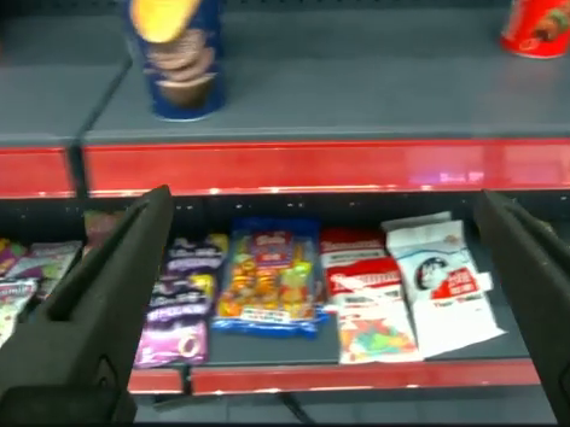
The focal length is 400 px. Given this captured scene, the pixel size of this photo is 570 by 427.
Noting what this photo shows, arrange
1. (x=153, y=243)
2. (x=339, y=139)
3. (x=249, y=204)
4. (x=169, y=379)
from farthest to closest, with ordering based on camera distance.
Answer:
(x=249, y=204) > (x=169, y=379) > (x=339, y=139) > (x=153, y=243)

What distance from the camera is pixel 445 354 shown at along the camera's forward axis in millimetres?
599

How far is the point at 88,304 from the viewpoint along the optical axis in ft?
0.271

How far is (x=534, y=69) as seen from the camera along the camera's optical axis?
0.376m

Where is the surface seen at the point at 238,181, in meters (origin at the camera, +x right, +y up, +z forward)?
(-0.036, 0.024, 0.308)

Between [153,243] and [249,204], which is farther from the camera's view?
[249,204]

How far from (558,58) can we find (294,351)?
50.2 cm

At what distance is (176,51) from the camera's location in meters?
0.287

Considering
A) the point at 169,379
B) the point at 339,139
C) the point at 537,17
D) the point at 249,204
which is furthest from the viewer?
the point at 249,204

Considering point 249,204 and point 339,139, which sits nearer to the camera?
point 339,139

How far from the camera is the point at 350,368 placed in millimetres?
595

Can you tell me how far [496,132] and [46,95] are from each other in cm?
38.8

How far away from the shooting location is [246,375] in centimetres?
59.5

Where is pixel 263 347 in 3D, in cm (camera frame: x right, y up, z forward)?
(-3.2, -20.9, 60.9)

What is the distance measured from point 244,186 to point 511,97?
0.794 feet

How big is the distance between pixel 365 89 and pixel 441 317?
1.378 ft

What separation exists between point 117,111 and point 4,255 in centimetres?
58.4

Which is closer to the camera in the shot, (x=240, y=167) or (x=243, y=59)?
(x=240, y=167)

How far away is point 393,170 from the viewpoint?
0.303 metres

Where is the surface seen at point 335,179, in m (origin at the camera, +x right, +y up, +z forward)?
(0.039, 0.026, 0.306)

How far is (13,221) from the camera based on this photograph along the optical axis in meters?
0.799

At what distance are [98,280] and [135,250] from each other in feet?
0.041

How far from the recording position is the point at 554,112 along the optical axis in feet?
1.029
